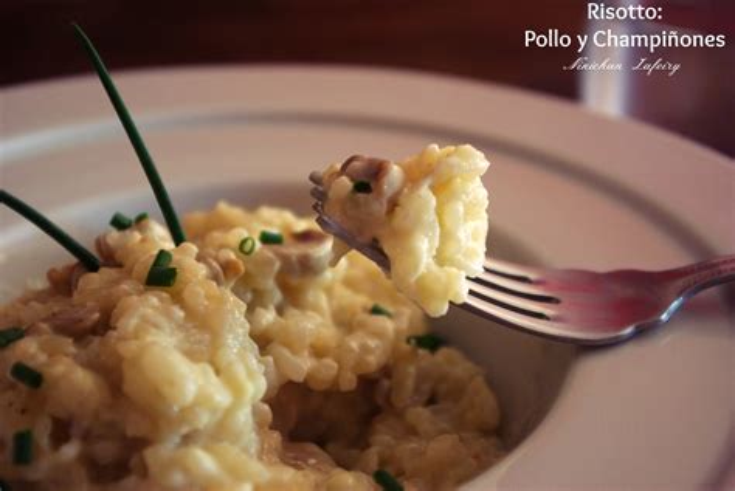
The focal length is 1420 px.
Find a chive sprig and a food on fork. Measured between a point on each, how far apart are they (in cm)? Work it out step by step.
Chive sprig: pixel (134, 138), depth ≈ 35.1 cm
Food on fork: pixel (417, 217), depth ≈ 33.0 cm
Difference in the image plane ≈ 7.2 cm
Depth difference = 35.1 − 33.0 = 2.1 cm
Total distance = √(difference in the image plane² + depth difference²) = √(7.2² + 2.1²) = 7.5 cm
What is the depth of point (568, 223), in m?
0.411
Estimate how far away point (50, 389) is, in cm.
31.2
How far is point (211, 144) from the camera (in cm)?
46.7
